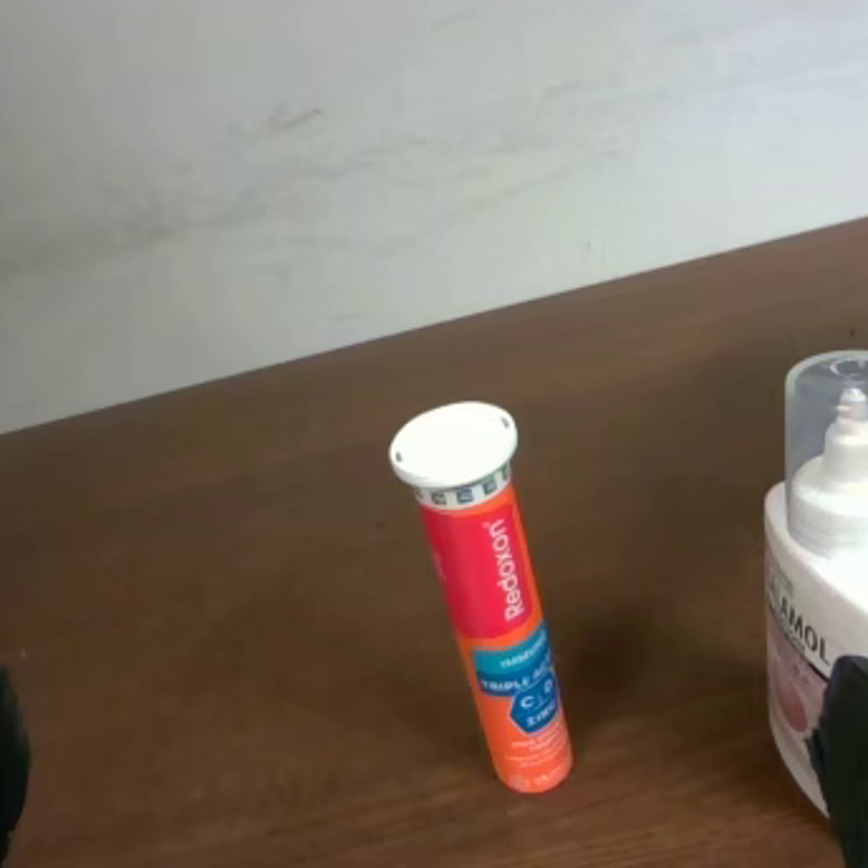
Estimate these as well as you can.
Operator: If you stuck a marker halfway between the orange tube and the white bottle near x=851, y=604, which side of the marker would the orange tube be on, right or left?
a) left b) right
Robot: a
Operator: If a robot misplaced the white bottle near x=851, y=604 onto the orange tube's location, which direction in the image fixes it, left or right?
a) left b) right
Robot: b
